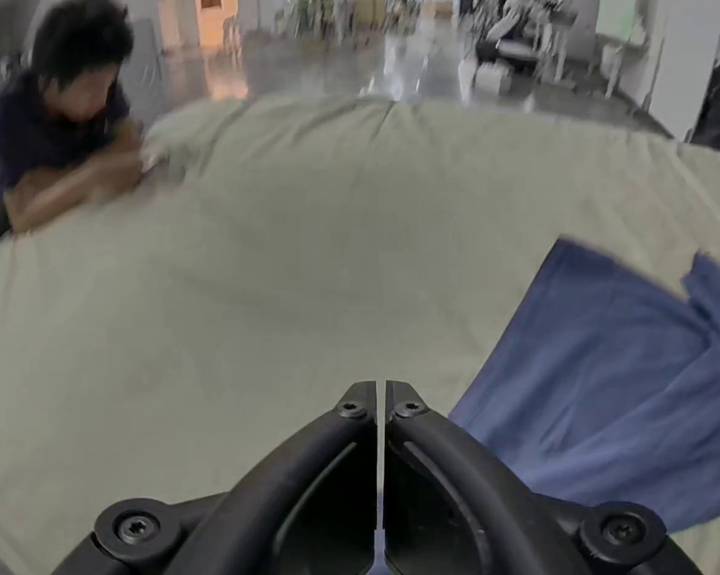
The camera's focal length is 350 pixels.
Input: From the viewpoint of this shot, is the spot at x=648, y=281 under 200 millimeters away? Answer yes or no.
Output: no
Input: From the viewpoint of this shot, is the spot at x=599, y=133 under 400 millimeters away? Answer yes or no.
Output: no
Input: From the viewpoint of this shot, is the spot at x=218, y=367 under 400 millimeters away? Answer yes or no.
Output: yes
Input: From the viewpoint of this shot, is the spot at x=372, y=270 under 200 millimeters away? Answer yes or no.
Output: no
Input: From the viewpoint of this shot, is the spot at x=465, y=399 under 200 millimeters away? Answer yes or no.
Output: no
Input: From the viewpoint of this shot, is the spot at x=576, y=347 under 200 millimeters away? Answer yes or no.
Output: no
